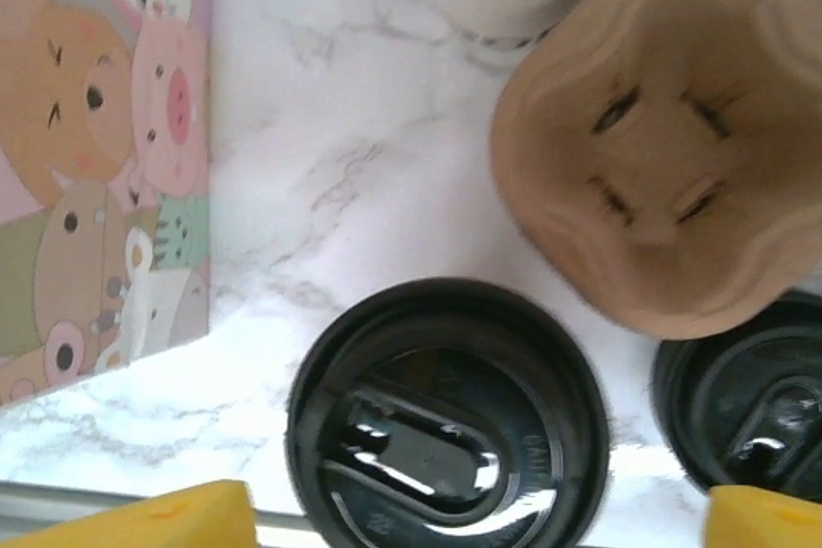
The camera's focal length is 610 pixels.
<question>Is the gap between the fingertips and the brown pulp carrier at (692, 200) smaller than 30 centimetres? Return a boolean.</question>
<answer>true</answer>
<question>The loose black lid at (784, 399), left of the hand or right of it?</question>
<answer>Confirmed: right.</answer>
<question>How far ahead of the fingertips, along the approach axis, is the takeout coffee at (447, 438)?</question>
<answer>2.0 inches or so.</answer>
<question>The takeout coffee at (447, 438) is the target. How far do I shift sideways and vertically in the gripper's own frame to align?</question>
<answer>The gripper should go 0.3 inches left and 1.1 inches down.</answer>
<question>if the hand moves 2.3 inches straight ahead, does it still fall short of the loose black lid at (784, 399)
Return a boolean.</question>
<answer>true</answer>
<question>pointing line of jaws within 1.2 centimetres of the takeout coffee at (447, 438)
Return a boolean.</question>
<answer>false</answer>
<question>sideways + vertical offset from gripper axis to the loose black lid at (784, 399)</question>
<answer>Go 4.3 inches right and 2.4 inches down.</answer>
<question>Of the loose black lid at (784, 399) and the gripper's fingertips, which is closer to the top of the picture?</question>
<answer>The loose black lid at (784, 399) is closer to the top edge than the gripper's fingertips.</answer>
